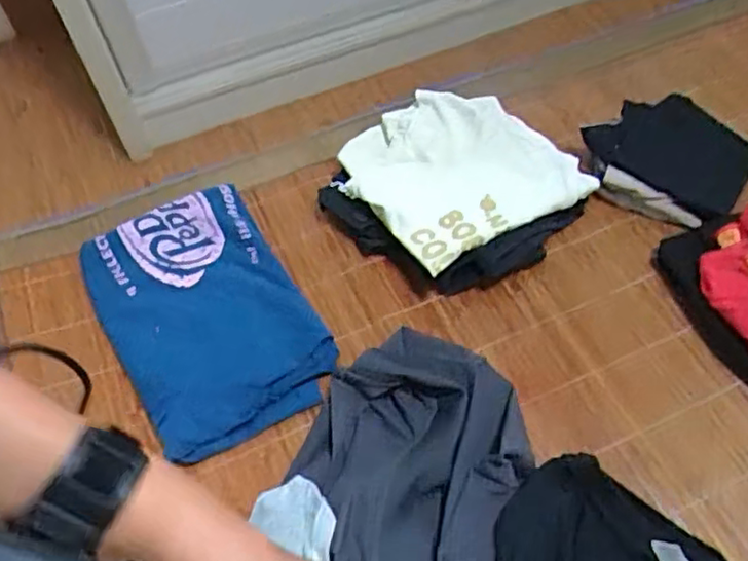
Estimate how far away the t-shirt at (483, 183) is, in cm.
76.1
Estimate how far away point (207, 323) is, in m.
0.688
